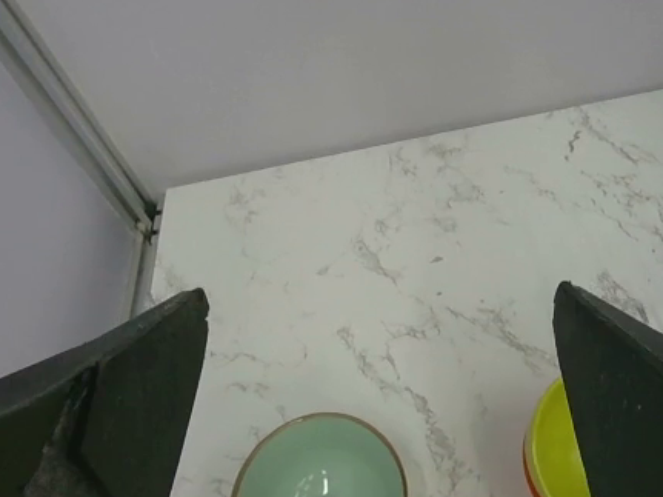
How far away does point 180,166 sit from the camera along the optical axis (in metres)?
0.699

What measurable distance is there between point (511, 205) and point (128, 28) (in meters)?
0.399

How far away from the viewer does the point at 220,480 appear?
1.618ft

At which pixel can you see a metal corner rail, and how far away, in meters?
(23,56), 0.554 meters

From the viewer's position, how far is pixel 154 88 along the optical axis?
2.018 ft

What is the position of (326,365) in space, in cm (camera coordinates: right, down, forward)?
(-0.3, 10.2, 53.2)

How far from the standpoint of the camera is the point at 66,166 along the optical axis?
61.5 centimetres

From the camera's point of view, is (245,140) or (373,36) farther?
(245,140)

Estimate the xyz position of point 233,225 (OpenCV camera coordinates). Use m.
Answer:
(-0.104, -0.025, 0.658)

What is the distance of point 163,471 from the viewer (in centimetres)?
12.5

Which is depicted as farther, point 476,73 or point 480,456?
point 476,73

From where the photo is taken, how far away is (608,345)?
108mm

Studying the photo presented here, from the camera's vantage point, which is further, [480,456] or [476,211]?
[476,211]

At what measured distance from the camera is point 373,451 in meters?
0.428

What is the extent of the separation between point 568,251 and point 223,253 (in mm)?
343

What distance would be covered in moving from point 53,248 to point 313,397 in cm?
27.4

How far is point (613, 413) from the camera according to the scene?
107 millimetres

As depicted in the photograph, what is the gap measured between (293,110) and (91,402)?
0.574 m

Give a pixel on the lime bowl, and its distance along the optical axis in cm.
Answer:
[563, 463], 40.6 cm
